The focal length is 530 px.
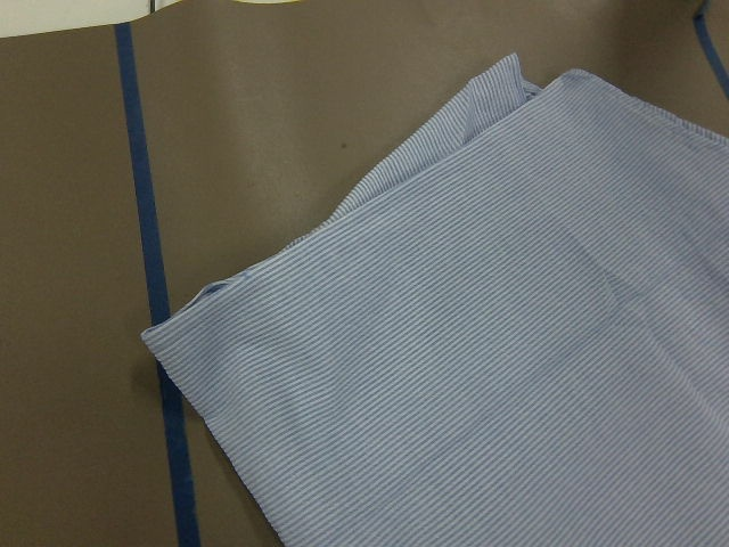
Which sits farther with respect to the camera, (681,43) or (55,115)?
(681,43)

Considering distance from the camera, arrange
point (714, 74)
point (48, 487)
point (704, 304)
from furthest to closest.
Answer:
point (714, 74) → point (704, 304) → point (48, 487)

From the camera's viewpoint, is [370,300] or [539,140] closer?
[370,300]

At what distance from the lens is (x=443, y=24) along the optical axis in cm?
36.4

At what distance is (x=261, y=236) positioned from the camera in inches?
11.84

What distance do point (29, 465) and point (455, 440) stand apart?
207 mm

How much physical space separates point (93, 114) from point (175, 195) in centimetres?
7.5

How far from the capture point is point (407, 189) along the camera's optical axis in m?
0.310

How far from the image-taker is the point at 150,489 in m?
0.252

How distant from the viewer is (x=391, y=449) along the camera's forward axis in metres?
0.266

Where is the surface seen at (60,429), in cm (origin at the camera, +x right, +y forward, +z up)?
(-14.8, 25.8, -7.4)

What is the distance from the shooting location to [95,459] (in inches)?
10.02

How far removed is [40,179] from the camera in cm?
29.9

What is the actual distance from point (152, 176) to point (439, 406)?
0.207 meters

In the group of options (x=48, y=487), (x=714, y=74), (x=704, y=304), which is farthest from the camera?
(x=714, y=74)

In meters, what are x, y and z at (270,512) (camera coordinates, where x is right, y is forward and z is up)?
(-0.045, 0.253, -0.113)

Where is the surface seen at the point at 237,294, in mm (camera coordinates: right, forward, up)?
(-66, 273, -9)

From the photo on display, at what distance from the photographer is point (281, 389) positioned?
0.887ft

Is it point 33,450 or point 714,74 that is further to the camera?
point 714,74

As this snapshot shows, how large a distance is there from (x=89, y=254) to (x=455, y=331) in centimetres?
20.3

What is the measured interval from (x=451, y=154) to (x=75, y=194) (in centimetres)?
21.9

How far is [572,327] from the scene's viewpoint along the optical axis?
0.297 metres

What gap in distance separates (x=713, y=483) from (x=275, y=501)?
224 mm
